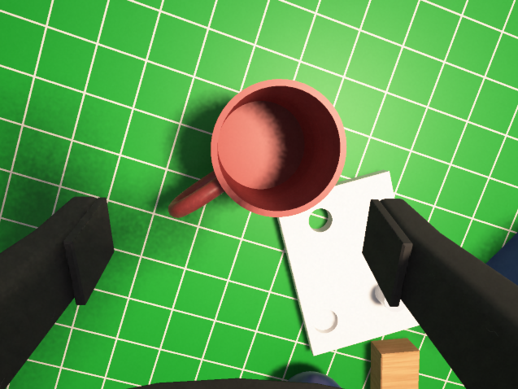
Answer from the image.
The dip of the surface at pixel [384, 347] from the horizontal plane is 90 degrees.
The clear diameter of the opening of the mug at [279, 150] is 2.6 inches.
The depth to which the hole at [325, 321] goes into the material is 0.2 inches.
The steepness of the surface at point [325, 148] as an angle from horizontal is 89 degrees.
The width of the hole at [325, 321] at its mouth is 0.8 inches.
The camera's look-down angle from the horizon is 79 degrees.
